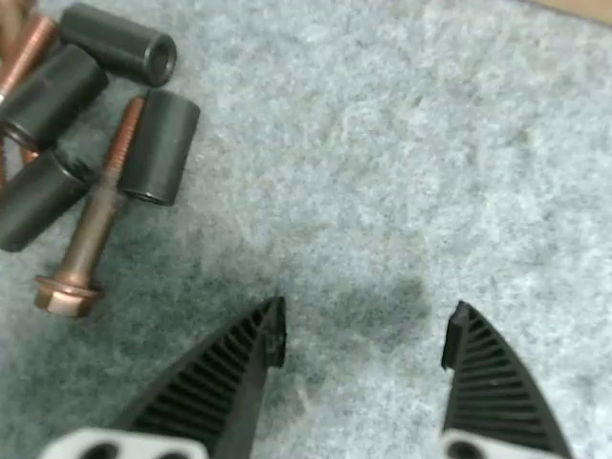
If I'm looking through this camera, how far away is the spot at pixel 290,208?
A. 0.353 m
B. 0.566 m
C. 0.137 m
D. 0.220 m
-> C. 0.137 m
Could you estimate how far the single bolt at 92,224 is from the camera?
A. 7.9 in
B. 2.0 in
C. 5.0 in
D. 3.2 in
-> C. 5.0 in
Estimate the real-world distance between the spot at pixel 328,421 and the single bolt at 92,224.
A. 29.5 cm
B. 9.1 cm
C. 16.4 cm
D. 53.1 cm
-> B. 9.1 cm
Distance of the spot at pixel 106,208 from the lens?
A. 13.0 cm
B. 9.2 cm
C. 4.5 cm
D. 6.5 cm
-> A. 13.0 cm
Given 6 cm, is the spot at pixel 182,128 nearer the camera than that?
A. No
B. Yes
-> A. No
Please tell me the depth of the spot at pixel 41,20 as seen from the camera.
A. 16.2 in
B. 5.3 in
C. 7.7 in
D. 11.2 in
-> B. 5.3 in
